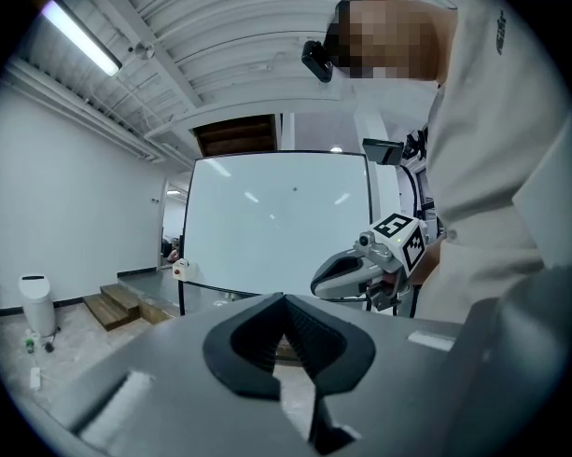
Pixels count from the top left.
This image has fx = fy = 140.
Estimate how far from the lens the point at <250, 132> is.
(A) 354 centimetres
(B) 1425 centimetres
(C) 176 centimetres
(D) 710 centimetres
(C) 176 centimetres
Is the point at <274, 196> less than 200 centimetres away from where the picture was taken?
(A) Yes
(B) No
(A) Yes
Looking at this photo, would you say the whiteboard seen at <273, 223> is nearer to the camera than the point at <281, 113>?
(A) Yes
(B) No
(A) Yes
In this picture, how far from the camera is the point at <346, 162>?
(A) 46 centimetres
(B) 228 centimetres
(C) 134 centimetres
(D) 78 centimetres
(D) 78 centimetres
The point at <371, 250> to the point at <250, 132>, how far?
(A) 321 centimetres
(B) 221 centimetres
(B) 221 centimetres
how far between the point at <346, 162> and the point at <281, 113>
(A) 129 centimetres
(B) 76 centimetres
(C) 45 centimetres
(A) 129 centimetres
